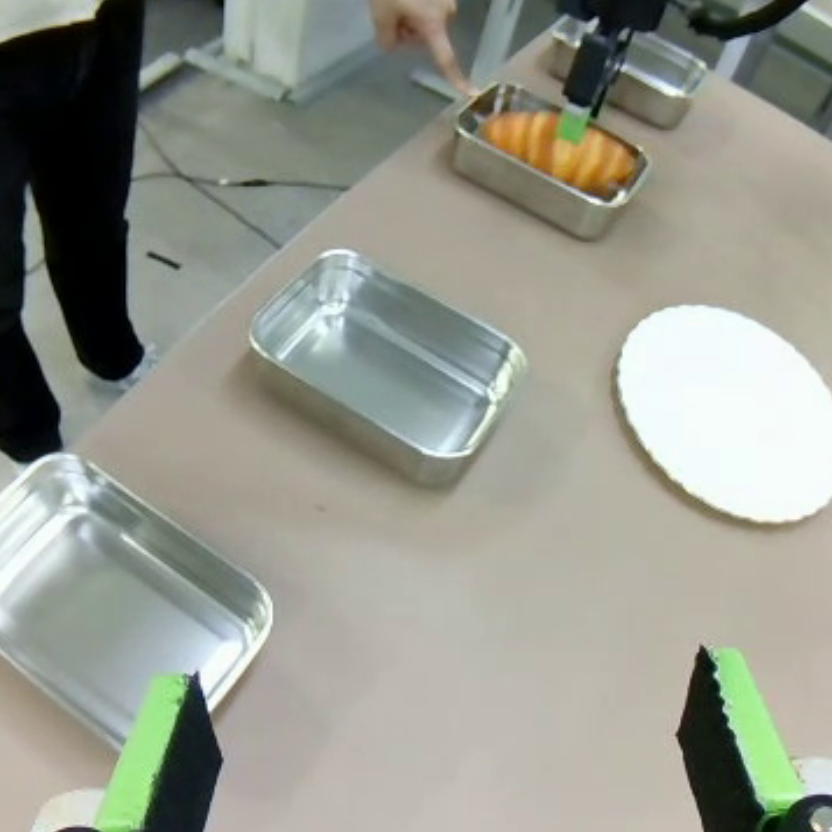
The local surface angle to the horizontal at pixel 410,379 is 5 degrees.
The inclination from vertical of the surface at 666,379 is 83 degrees.
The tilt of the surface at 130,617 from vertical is 90 degrees.
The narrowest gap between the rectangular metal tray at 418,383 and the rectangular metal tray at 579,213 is 192 mm.
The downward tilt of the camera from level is 53 degrees.
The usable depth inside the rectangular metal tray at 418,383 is 48 mm.
